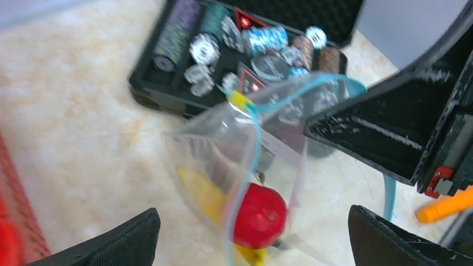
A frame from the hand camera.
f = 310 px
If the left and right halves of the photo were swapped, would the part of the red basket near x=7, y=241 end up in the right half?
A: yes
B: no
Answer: A
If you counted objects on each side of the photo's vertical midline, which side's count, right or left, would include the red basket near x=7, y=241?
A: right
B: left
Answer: B
